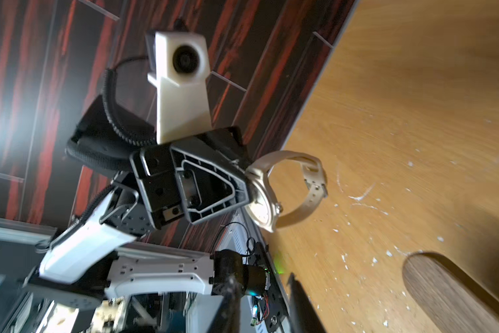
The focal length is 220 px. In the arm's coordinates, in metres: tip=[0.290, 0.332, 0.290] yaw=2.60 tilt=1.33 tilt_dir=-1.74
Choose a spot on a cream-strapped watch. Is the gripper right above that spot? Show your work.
Cream-strapped watch: pixel (258, 211)
Where the gripper would land: (460, 323)
Error right in the picture ≈ -0.015 m
Error up in the picture ≈ 0.046 m
Picture right, in the arm's axes = (cos(yaw), sin(yaw)) = (cos(2.60), sin(2.60)) = (-0.857, 0.516)
Picture up, in the arm's axes = (-sin(yaw), cos(yaw)) = (-0.516, -0.857)
Move = error right × picture right + error up × picture up = -0.015 × (-0.857, 0.516) + 0.046 × (-0.516, -0.857) = (-0.011, -0.047) m
Target = tip + move = (0.290, 0.332) + (-0.011, -0.047) = (0.279, 0.285) m
Distance to move = √((-0.011)² + (-0.047)²) = 0.048 m
Lined up (within 0.02 m)? 0.048 ≥ 0.02, so no
